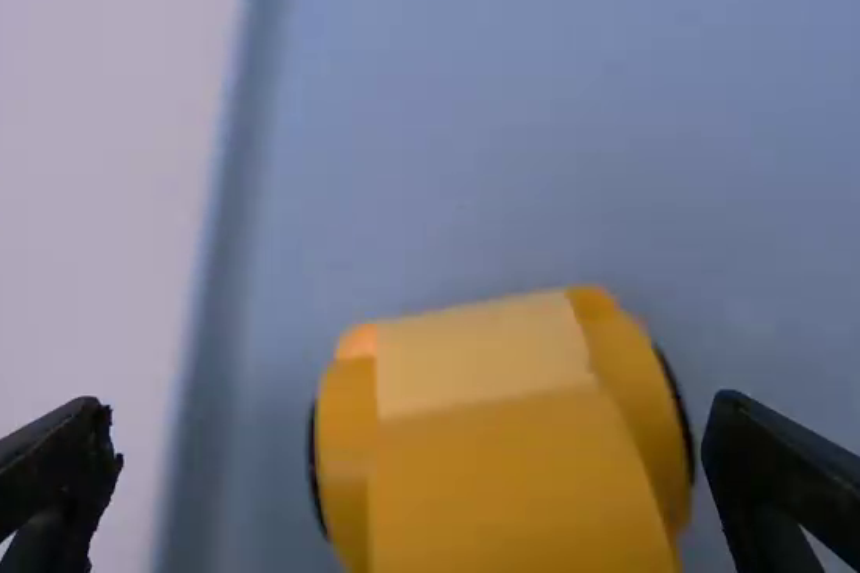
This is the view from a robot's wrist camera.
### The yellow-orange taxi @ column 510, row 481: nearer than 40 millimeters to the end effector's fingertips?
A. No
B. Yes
B

